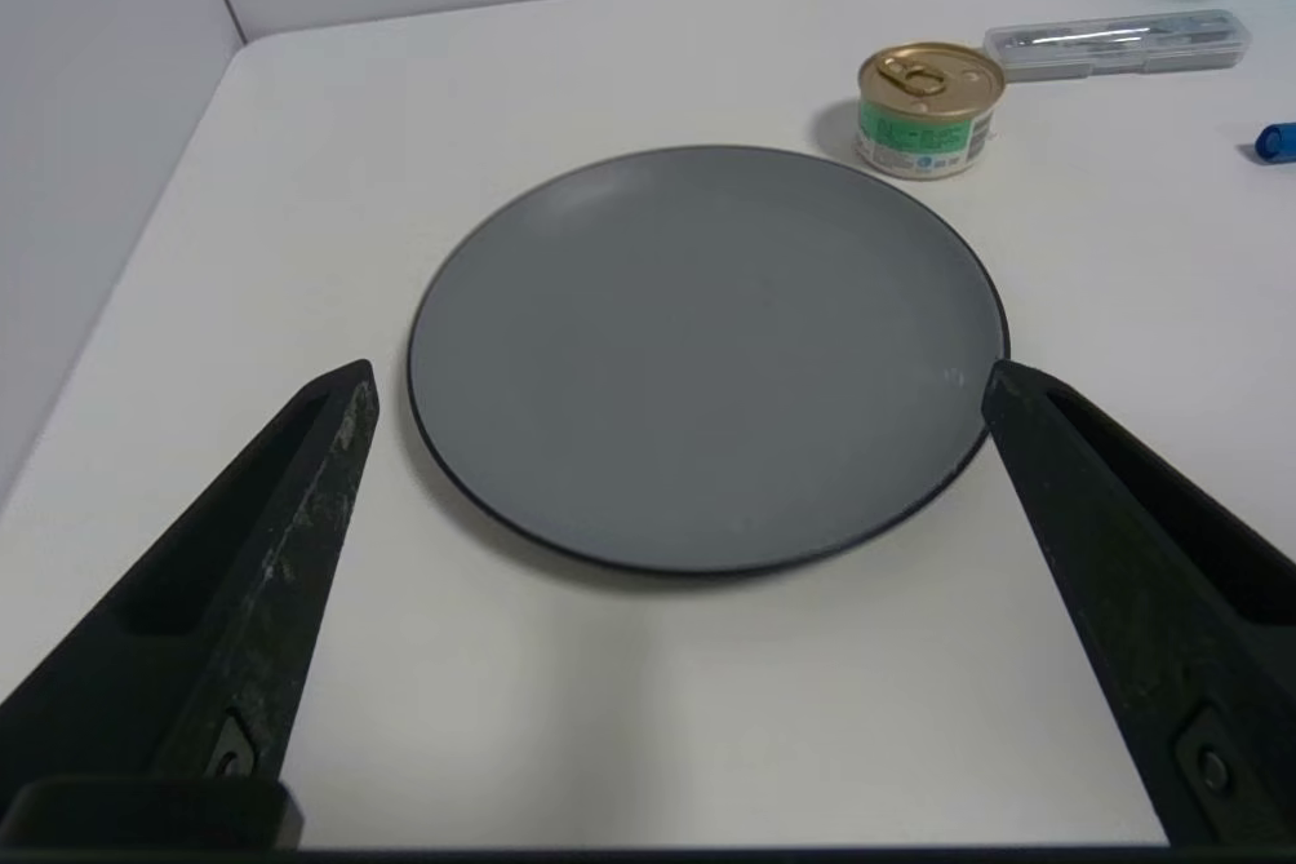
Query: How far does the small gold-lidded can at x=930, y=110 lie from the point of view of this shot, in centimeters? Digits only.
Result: 36.8
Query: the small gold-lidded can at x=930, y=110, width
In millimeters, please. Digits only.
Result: 57
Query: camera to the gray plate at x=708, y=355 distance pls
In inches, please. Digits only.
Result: 12.9
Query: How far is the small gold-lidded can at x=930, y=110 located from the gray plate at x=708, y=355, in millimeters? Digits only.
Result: 157
